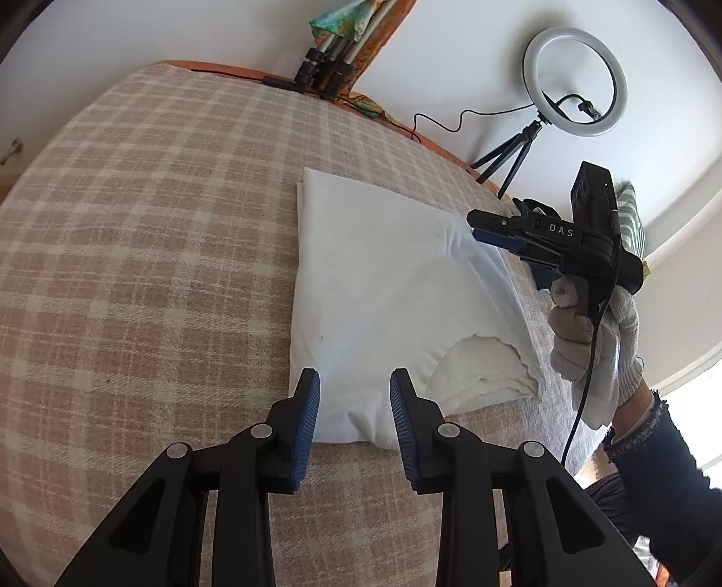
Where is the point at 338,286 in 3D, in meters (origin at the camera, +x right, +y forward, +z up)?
(-0.013, 0.167, 0.004)

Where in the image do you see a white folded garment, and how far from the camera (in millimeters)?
(388, 292), 188 millimeters

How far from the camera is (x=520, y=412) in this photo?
0.752ft

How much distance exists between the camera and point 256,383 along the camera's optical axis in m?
0.135

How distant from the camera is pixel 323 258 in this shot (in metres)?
0.172

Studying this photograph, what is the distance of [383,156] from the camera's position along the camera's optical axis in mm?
349

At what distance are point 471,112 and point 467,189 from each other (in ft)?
0.657

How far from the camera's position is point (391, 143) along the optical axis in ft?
1.289

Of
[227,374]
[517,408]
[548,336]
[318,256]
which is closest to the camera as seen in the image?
[227,374]

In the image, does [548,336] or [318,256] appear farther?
[548,336]

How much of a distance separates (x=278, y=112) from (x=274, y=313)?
10.64 inches

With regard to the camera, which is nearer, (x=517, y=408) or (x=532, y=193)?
(x=517, y=408)

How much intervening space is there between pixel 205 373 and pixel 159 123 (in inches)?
9.80

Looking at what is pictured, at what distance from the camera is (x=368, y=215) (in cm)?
21.6

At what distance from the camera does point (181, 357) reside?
4.78 inches

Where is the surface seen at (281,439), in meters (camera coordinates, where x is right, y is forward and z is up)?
(-0.023, 0.074, -0.043)

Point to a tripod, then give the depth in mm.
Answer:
[521, 141], 470 mm

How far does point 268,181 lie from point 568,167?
0.824 meters

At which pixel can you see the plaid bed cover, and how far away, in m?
(142, 273), 0.129 m

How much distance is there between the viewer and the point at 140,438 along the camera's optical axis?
9.0cm
